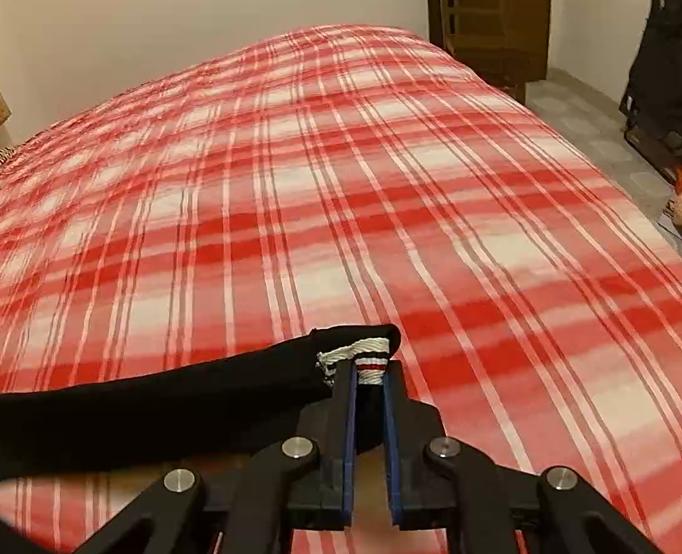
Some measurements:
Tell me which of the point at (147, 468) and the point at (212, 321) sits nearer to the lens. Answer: The point at (147, 468)
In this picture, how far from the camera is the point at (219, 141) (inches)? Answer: About 21.7 inches
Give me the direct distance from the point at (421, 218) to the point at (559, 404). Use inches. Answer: About 8.4 inches
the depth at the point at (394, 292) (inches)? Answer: About 11.9 inches
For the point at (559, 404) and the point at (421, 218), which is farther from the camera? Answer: The point at (421, 218)
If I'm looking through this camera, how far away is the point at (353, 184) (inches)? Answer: About 16.3 inches
